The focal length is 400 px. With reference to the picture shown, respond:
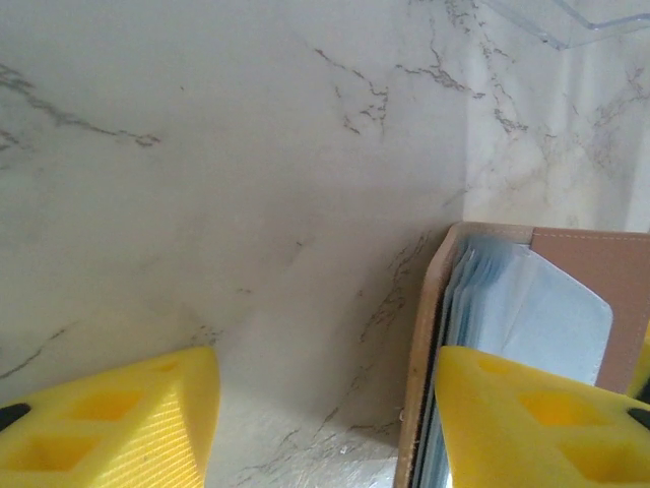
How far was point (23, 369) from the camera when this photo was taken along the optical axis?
68 mm

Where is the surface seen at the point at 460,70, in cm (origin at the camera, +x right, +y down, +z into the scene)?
(4.3, -5.4, 12.5)

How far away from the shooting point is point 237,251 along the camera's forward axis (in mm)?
89

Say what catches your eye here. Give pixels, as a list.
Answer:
- pockets (528, 305)

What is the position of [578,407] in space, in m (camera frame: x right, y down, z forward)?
(0.043, 0.028, 0.066)

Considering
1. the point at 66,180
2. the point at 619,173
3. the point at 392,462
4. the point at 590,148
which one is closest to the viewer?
the point at 66,180

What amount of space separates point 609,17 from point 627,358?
15.9cm

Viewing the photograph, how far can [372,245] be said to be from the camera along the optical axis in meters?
0.119

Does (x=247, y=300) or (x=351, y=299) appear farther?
(x=351, y=299)

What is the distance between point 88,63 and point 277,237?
0.050 m

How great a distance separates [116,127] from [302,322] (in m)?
0.065

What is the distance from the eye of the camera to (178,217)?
7.9 centimetres

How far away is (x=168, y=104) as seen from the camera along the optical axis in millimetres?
72

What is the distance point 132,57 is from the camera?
0.218ft

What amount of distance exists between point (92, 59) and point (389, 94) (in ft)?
0.235

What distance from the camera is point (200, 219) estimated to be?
0.268 ft

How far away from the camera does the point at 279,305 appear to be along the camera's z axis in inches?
3.99

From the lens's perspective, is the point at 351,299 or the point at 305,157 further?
the point at 351,299
